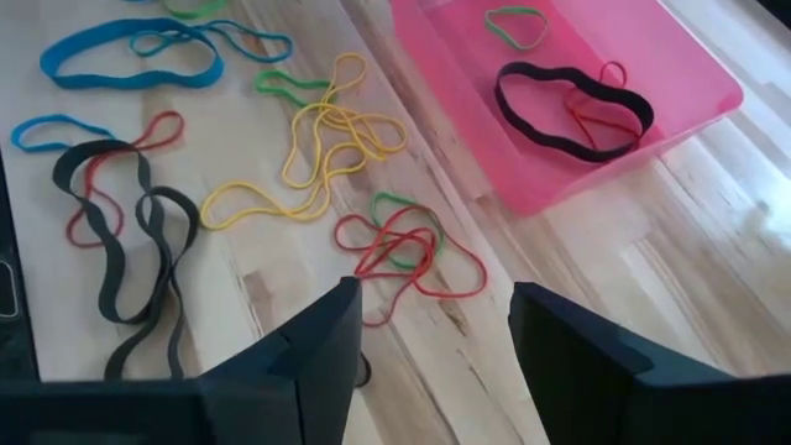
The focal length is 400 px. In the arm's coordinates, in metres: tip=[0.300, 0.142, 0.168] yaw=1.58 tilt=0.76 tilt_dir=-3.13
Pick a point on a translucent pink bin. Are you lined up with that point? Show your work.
Translucent pink bin: at (643, 56)
Where the gripper would land, going straight down: (419, 351)
Error right in the image ~ 0.206 m
Error up in the image ~ 0.256 m
Image right, in the arm's axes = (cos(yaw), sin(yaw)) = (cos(1.58), sin(1.58)) = (-0.009, 1.000)
Image up, in the arm's axes = (-sin(yaw), cos(yaw)) = (-1.000, -0.009)
Move = error right * image right + error up * image up = 0.206 * (-0.009, 1.000) + 0.256 * (-1.000, -0.009) = (-0.258, 0.204) m
Target = tip + move = (0.300, 0.142) + (-0.258, 0.204) = (0.042, 0.346) m
Distance to move = sqrt((-0.258)**2 + 0.204**2) = 0.329 m
Lined up (within 0.02 m)? 0.329 >= 0.02, so no
